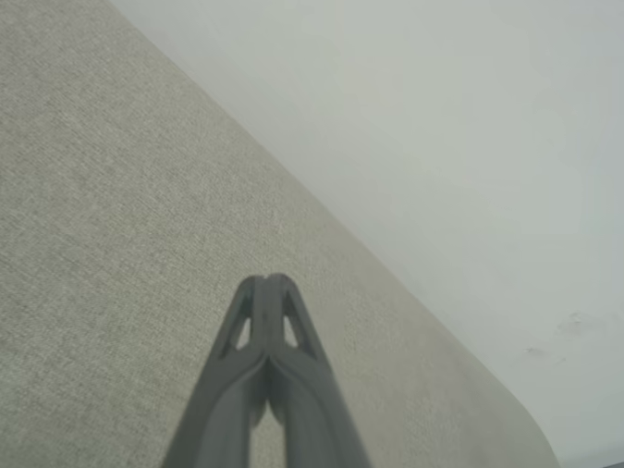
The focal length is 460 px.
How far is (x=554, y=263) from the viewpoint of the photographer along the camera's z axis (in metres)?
0.76

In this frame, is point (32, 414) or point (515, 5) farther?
point (515, 5)

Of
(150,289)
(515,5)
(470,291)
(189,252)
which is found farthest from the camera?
(470,291)

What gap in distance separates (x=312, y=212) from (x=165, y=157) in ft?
0.50

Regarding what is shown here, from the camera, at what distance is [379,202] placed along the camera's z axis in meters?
0.71

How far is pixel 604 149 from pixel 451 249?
25.0cm

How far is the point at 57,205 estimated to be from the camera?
0.20 meters

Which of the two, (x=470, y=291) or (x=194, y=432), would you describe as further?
(x=470, y=291)

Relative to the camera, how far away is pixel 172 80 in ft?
1.16

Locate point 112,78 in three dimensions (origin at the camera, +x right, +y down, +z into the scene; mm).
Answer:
(-131, -103, 293)

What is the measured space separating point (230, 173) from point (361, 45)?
1.108ft

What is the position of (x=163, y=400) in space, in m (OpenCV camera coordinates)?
(-0.064, 0.072, 0.188)

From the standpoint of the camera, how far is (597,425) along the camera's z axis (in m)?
1.01

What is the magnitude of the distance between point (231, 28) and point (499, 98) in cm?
35.8

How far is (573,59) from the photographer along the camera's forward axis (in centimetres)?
57.8

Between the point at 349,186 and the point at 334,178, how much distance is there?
0.089 feet

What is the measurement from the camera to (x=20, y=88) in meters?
0.22

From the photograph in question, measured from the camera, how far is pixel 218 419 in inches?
2.56

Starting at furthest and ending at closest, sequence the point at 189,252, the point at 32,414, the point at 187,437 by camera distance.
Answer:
the point at 189,252
the point at 32,414
the point at 187,437

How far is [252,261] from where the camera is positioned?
29.0cm

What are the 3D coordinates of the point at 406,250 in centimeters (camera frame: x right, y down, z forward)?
(15.6, 2.7, 76.3)

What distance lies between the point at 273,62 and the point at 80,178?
0.43 metres

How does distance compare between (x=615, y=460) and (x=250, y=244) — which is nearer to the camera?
(x=250, y=244)
